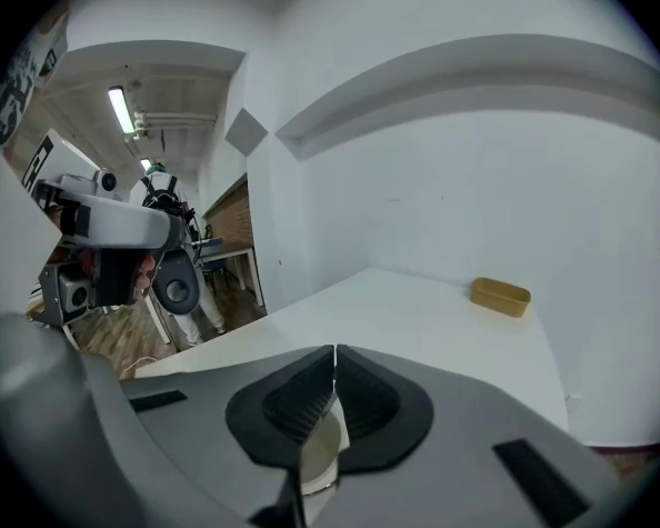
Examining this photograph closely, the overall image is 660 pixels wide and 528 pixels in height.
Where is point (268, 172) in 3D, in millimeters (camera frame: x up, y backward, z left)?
(527, -869, 360)

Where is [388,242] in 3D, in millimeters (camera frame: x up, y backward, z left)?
(88, -666, -242)

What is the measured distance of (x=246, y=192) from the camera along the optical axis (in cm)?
179.9

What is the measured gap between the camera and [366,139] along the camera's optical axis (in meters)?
0.614

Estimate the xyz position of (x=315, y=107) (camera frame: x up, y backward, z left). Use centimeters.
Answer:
(71.0, -59.0, 7.3)

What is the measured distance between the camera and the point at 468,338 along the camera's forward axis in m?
0.272

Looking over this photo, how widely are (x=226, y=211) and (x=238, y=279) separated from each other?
47.50 inches

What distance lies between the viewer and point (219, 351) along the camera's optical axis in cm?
29.4

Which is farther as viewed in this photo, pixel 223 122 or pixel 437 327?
pixel 223 122

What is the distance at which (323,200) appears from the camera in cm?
87.8

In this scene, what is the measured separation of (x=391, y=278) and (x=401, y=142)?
52.2 centimetres

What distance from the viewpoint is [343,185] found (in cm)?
75.9

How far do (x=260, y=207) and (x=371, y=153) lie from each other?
75.3 cm

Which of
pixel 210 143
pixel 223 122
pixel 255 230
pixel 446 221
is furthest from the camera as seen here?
pixel 210 143

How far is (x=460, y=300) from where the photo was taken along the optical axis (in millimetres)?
403

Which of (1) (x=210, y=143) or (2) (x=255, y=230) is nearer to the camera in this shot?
(2) (x=255, y=230)

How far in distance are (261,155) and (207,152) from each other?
331.8cm

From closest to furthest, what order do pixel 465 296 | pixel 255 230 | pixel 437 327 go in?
1. pixel 437 327
2. pixel 465 296
3. pixel 255 230

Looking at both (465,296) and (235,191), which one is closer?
(465,296)

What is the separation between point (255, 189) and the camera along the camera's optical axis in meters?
1.041

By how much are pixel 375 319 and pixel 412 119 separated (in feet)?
2.288

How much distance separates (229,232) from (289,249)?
2.335 m

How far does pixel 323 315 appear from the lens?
421 millimetres
